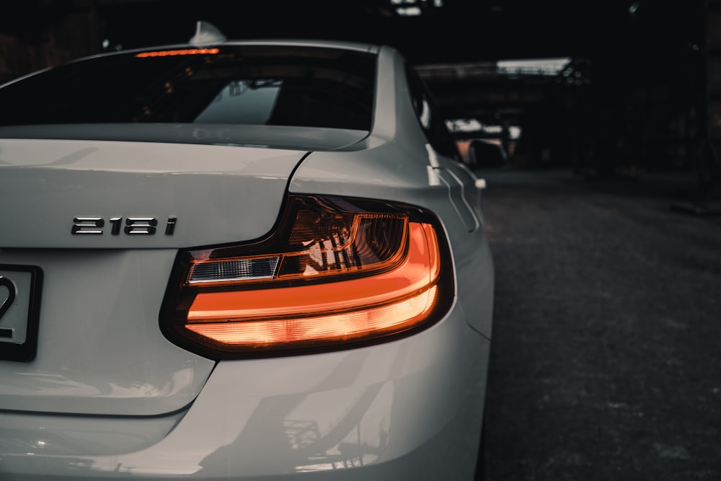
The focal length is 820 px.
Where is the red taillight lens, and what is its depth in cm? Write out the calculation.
Location: (311, 281)
Edge pixels: (164, 314), (443, 253)
Size in pixels = sqrt((443 - 164)^2 + (314 - 253)^2) = 286 px
Physical size ≈ 37.1 cm
Depth = focal length * physical size / size in pixels = 820 * 37.1 / 286 = 106.4 cm
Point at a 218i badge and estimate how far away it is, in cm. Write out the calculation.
Location: (117, 226)
Edge pixels: (73, 226), (177, 223)
Size in pixels = sqrt((177 - 73)^2 + (226 - 223)^2) = 104 px
Physical size ≈ 13.0 cm
Depth = focal length * physical size / size in pixels = 820 * 13.0 / 104 = 102.5 cm
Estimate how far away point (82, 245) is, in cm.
102.6
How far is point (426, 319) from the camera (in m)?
1.107
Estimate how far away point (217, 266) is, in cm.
105.2
